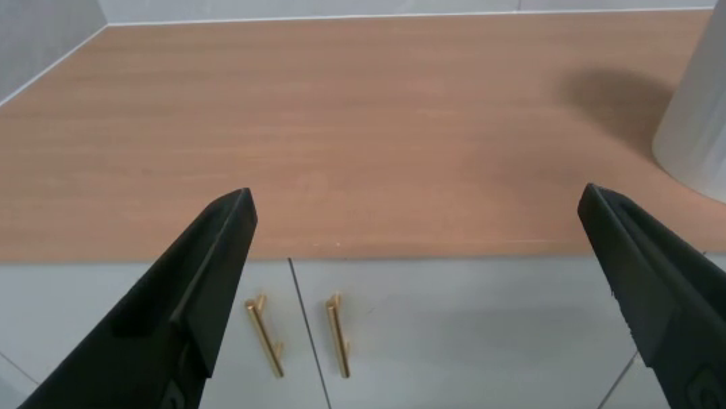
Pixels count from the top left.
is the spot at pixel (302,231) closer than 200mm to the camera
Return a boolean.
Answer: False
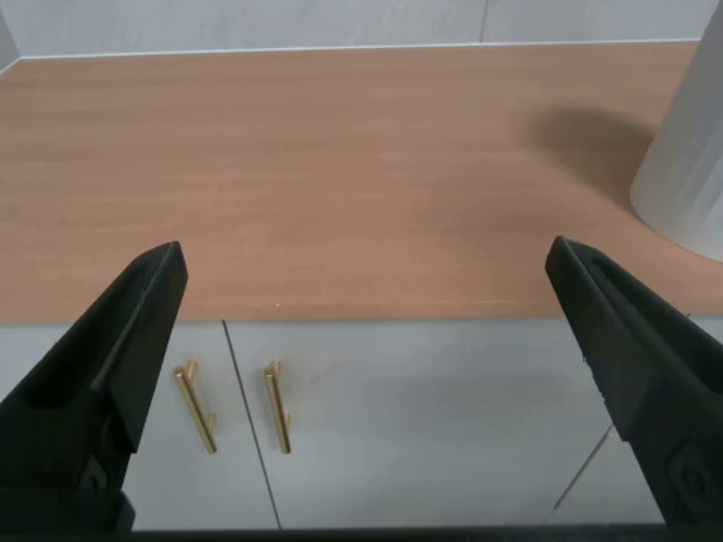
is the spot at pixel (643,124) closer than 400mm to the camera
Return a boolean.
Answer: False
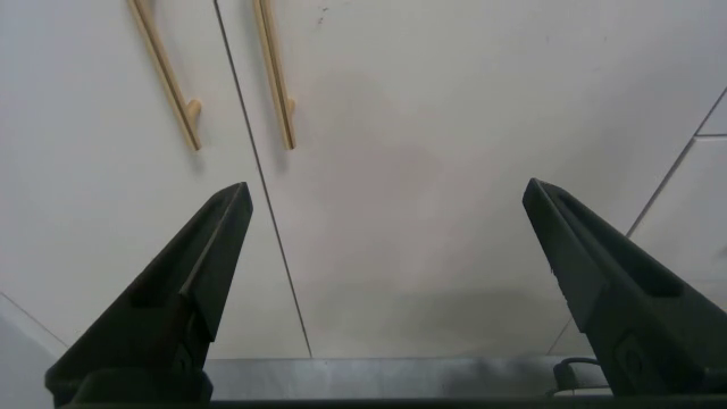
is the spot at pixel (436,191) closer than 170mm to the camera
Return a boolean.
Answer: False
